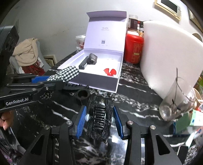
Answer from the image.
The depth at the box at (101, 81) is 230mm.
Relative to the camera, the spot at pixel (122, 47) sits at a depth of 346mm.
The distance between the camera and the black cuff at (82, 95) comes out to 220mm.
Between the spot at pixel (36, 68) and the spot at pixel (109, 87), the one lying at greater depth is the spot at pixel (36, 68).
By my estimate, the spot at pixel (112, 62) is 381mm from the camera.
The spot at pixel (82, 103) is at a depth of 204mm.
